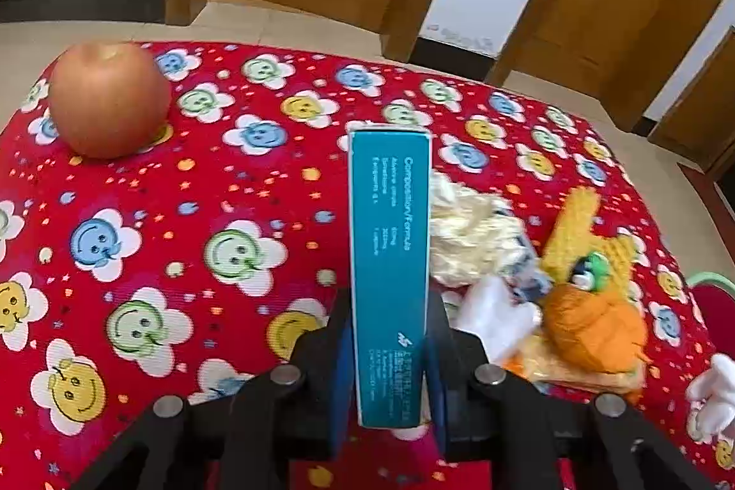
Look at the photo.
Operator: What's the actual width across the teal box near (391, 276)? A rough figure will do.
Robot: 2 centimeters
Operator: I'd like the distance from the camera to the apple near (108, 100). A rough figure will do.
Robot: 16 centimeters
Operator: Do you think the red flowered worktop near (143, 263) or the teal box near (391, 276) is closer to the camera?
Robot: The teal box
